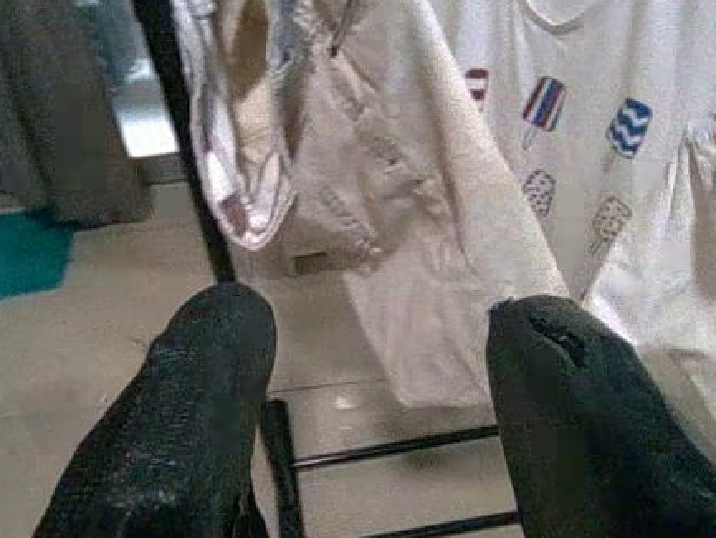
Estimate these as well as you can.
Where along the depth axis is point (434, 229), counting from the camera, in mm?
~442 mm
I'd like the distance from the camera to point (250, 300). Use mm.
~95 mm
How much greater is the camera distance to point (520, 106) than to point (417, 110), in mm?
~222 mm
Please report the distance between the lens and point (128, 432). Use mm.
~64 mm
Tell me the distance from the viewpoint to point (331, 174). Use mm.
~506 mm
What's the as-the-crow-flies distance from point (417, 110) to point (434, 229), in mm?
~79 mm
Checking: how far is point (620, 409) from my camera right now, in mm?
~69 mm
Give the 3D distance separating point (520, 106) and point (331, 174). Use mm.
~227 mm
